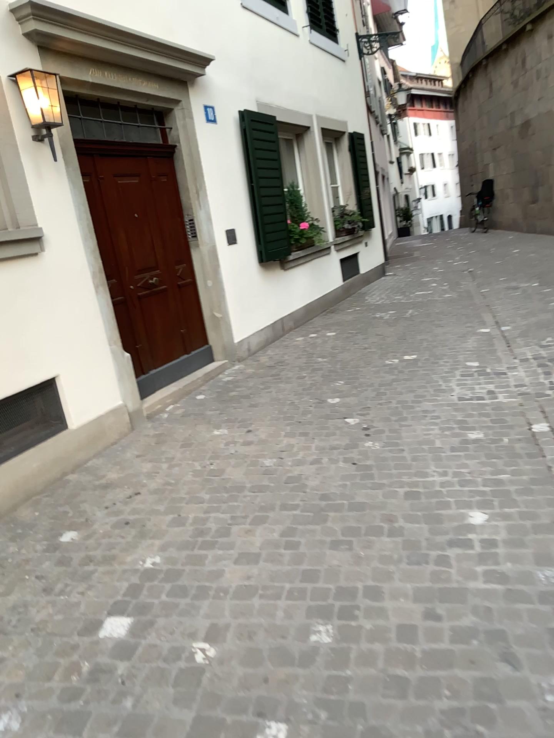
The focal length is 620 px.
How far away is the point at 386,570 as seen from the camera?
2436 millimetres

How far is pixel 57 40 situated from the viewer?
3.92 meters

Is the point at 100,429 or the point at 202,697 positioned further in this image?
the point at 100,429

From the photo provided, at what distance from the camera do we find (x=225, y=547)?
2754 mm

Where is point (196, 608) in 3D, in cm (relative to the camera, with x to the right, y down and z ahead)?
(-32, 93, 237)

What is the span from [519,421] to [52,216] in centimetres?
318

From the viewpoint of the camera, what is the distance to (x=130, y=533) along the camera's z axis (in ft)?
9.84

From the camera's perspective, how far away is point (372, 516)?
287cm

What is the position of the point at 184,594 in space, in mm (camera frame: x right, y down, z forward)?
(-374, 911, 2465)

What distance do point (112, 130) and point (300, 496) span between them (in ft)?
10.7

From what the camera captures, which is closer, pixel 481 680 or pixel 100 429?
pixel 481 680

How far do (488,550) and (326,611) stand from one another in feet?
2.38

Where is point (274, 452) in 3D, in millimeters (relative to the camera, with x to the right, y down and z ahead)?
(-24, 525, 3762)

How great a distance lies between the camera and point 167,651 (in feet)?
7.09

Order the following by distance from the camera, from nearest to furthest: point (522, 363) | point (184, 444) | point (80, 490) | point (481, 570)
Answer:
point (481, 570) → point (80, 490) → point (184, 444) → point (522, 363)

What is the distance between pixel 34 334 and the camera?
12.2ft

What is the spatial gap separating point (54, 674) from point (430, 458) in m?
2.12

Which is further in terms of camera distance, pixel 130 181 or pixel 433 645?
pixel 130 181

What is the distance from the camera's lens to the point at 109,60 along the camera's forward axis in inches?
176

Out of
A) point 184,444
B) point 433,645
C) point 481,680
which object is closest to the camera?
point 481,680

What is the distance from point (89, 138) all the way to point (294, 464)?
9.42 ft

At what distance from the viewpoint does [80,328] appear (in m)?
4.07

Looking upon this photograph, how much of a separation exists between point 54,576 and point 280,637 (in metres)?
1.15
